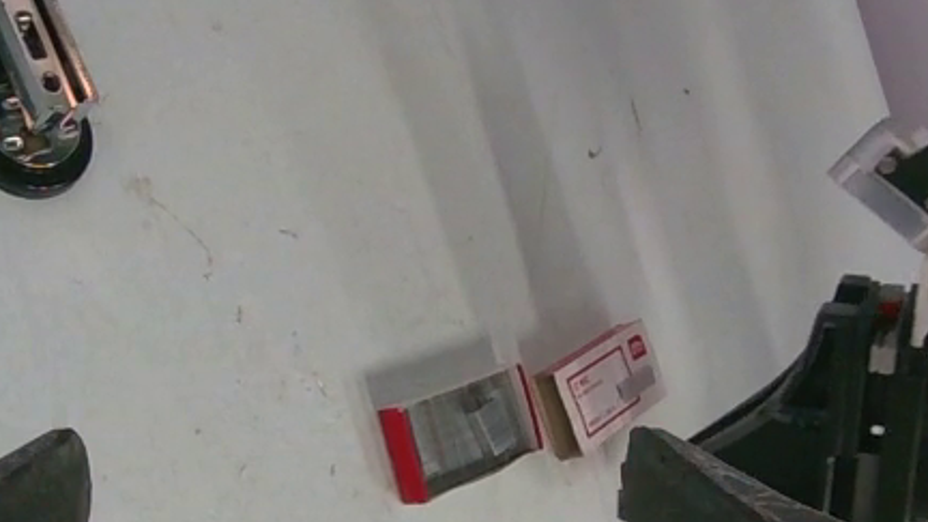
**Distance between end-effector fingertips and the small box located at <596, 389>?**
0.26m

